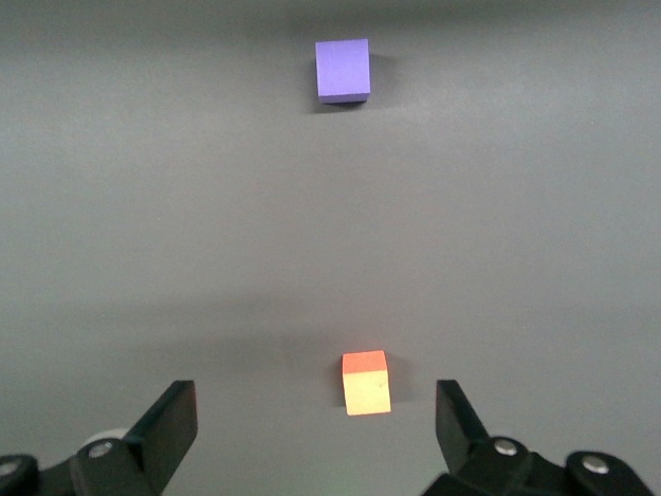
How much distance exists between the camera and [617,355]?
589 mm

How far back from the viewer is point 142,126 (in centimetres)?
55.3

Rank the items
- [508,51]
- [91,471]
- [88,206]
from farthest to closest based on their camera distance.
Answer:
[88,206] > [508,51] > [91,471]

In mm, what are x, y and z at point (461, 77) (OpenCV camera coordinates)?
(170, -221, 527)

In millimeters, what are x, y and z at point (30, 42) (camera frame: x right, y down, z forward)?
(-394, -269, 539)

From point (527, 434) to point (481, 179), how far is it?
39.7 centimetres

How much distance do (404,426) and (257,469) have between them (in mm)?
244

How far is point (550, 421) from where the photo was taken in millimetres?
613

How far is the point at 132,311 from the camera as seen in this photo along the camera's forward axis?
604 mm

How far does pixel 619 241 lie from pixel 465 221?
216 mm

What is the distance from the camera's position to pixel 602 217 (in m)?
0.554

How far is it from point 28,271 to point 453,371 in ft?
2.111

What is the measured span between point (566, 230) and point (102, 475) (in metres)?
0.604

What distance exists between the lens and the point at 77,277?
597 millimetres

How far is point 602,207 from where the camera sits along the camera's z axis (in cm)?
55.1

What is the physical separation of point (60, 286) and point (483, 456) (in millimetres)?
661

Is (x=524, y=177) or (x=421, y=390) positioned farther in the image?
(x=421, y=390)

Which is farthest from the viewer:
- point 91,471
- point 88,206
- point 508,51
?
point 88,206

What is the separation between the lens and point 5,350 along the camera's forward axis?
2.046ft

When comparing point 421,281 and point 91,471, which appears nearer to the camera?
point 91,471

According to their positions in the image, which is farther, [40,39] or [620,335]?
[620,335]

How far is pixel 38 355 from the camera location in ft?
2.044

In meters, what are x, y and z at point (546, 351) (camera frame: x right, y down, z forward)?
(0.317, 0.152, 0.593)
